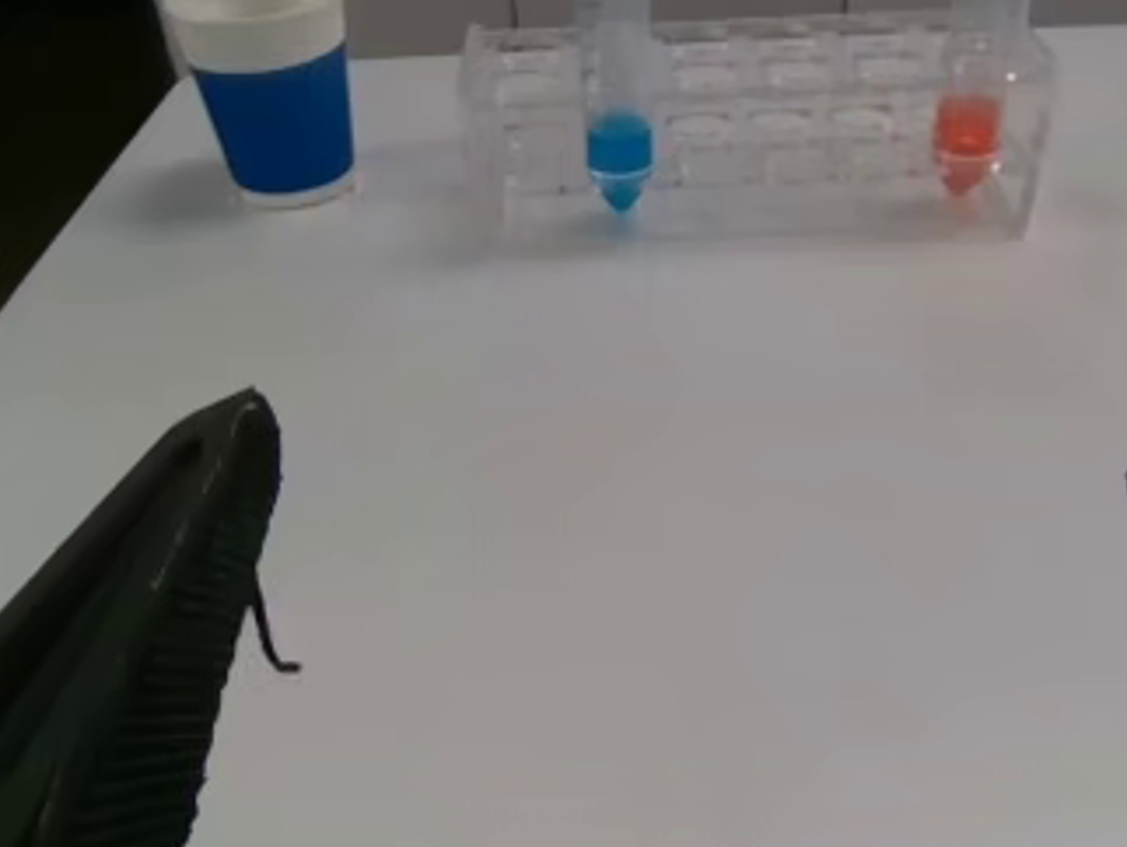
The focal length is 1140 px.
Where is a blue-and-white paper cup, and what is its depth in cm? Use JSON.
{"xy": [257, 19], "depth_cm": 46.8}
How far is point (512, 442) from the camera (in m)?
0.393
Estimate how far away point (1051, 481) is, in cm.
36.5
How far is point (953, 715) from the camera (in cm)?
29.9
